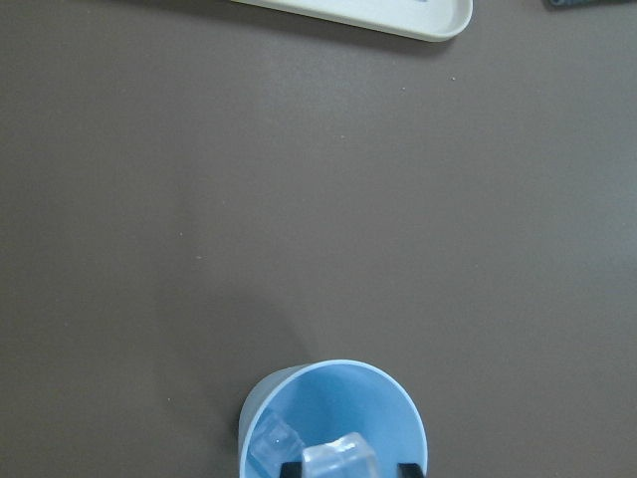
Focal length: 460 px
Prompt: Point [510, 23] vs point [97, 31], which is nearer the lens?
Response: point [97, 31]

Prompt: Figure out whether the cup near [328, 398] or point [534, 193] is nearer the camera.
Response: cup near [328, 398]

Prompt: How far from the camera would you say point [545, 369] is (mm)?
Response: 311

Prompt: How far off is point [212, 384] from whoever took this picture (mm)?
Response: 249

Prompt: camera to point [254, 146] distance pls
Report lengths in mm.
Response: 279

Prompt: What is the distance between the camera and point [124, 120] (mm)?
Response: 259

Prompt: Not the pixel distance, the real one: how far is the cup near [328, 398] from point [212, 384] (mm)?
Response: 63

